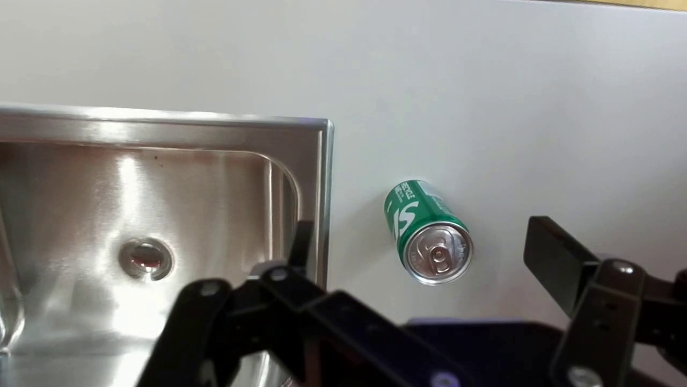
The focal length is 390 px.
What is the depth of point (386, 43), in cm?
35.6
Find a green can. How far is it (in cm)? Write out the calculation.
Position in the image: (430, 233)
Endpoints: (396, 243), (458, 220)
Apparent size = √((458 - 396)² + (243 - 220)²) = 66 px
Actual size ≈ 5.4 cm
Depth = focal length · actual size / apparent size = 390 · 5.4 / 66 = 31.9 cm
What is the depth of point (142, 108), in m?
0.365
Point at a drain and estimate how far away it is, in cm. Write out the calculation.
Position in the image: (144, 253)
Endpoints: (118, 259), (171, 259)
Apparent size = 171 - 118 = 53 px
Actual size ≈ 6.2 cm
Depth = focal length · actual size / apparent size = 390 · 6.2 / 53 = 45.6 cm
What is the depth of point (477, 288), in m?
0.444
